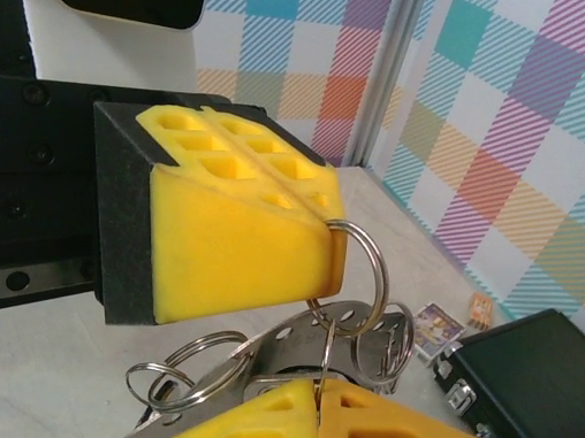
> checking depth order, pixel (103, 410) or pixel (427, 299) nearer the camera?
Pixel (103, 410)
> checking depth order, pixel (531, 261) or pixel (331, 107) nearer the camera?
Pixel (531, 261)
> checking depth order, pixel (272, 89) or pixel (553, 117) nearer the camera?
Pixel (553, 117)
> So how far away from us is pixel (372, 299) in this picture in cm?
62.0 cm
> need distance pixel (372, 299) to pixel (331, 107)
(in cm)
42.1 cm
